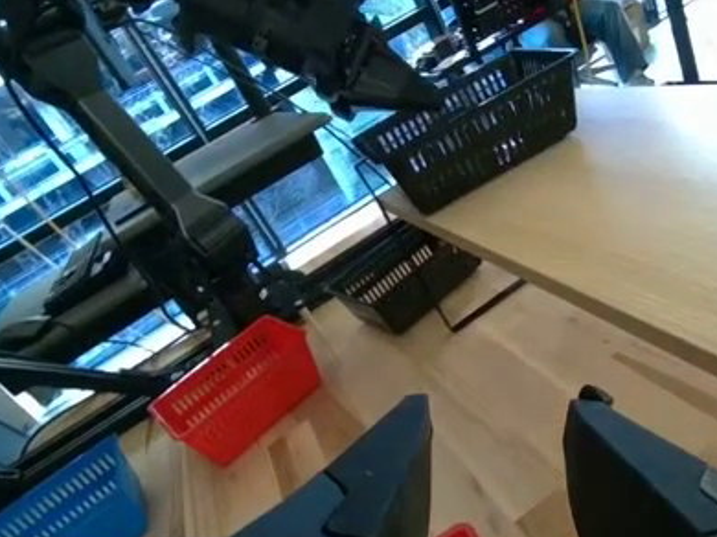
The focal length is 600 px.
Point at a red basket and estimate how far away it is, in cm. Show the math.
Pixel: (239, 390)
Endpoints: (182, 439), (303, 341)
Size in the image = √((303 − 182)² + (439 − 341)²) = 156 px
True size ≈ 14.1 cm
Depth = focal length × true size ÷ size in the image = 600 × 14.1 ÷ 156 = 54.2 cm
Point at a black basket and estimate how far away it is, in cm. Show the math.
Pixel: (443, 149)
Endpoints: (393, 175), (572, 74)
Size in the image = √((572 − 393)² + (175 − 74)²) = 206 px
True size ≈ 14.7 cm
Depth = focal length × true size ÷ size in the image = 600 × 14.7 ÷ 206 = 42.8 cm
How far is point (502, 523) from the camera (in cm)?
37.2
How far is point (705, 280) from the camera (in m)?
0.236
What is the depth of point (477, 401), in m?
0.477
